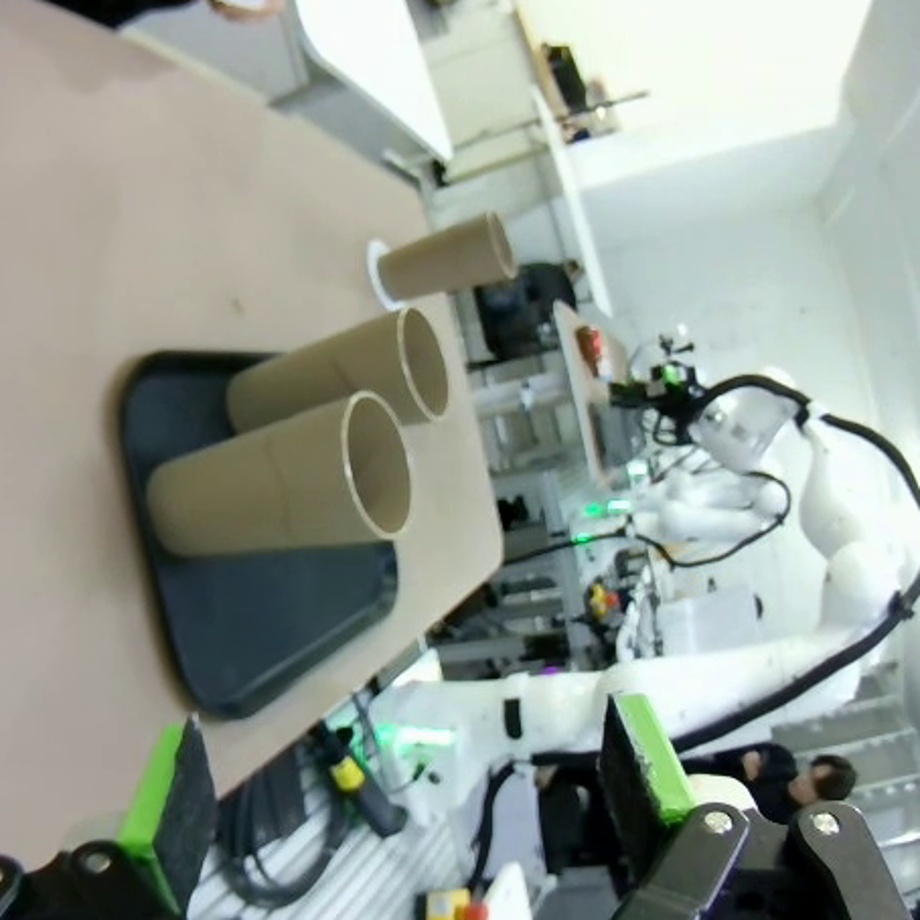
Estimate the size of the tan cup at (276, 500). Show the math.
Physical size ≈ 16.8 cm
Opposite edges: (162, 543), (408, 453)
Apparent size = sqrt((408 - 162)^2 + (543 - 453)^2) = 262 px
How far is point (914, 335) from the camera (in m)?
3.161
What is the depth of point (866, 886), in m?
0.068
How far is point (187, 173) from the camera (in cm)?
58.2
